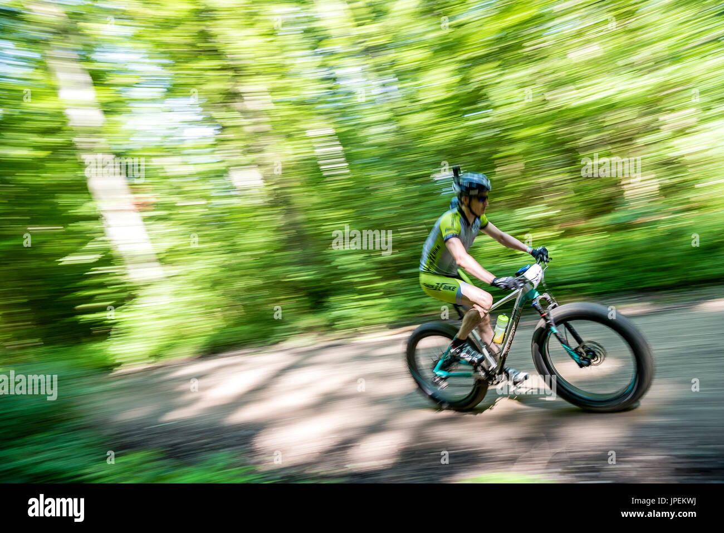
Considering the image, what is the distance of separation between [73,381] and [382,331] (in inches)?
158

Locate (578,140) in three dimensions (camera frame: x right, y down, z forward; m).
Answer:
(3.28, -1.90, 6.70)

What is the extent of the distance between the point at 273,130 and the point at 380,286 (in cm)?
327

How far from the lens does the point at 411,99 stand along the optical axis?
7234 mm

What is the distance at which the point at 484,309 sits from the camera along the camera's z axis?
3715 mm

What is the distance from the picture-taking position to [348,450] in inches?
143

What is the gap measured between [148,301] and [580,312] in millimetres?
6553

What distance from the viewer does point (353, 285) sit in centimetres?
722

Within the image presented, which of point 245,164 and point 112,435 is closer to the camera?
point 112,435

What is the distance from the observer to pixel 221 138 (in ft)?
25.1

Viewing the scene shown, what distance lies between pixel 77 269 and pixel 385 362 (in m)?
5.38

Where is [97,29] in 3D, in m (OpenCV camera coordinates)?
(-4.34, -3.90, 7.29)

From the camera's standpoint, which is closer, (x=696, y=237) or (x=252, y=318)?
(x=696, y=237)

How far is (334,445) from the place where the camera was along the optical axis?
3.74 metres

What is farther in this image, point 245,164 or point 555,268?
point 245,164

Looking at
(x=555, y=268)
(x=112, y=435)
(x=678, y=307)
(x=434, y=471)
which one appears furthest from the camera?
(x=555, y=268)

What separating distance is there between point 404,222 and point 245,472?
473 centimetres

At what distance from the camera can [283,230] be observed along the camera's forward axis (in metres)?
7.59

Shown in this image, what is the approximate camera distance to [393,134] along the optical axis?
7.35 m

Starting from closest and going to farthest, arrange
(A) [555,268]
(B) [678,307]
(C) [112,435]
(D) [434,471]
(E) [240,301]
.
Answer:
(D) [434,471] → (C) [112,435] → (B) [678,307] → (A) [555,268] → (E) [240,301]

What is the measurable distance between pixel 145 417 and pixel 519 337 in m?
4.52

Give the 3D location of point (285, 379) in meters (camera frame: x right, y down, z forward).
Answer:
(-0.95, 1.41, 5.54)

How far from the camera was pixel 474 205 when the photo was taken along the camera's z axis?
373 cm
